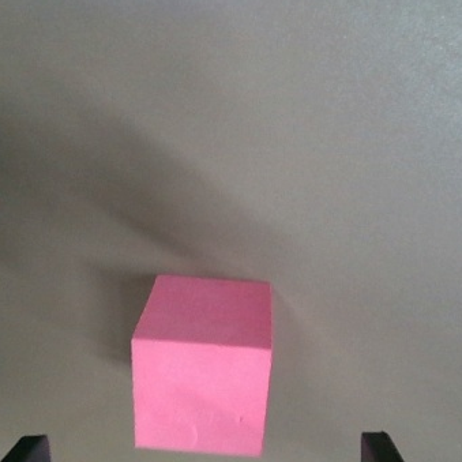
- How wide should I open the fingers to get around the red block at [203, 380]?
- ~0.058 metres
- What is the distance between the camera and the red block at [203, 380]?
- ~0.222 metres
